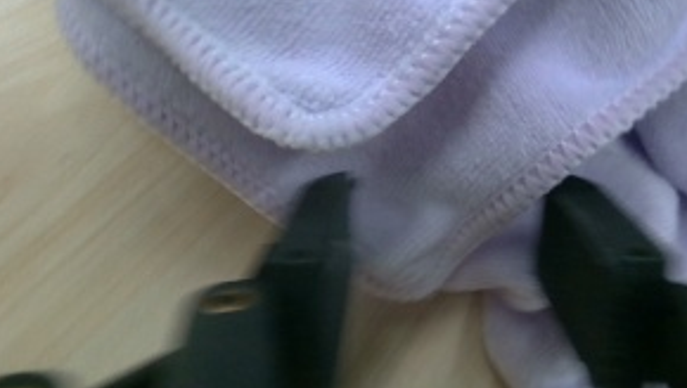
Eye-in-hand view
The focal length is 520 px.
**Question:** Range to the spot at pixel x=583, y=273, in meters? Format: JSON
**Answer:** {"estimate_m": 0.075}

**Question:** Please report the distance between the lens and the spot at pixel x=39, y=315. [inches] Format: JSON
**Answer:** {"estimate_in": 5.0}

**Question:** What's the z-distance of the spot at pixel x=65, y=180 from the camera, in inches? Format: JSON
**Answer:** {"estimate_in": 5.7}

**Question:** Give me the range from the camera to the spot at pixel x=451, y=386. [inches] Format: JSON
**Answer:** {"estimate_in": 4.9}

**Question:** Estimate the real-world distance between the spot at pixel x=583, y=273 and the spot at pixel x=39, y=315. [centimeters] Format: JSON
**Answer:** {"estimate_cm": 11.9}

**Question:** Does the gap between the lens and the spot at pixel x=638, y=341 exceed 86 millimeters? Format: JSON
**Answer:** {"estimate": false}

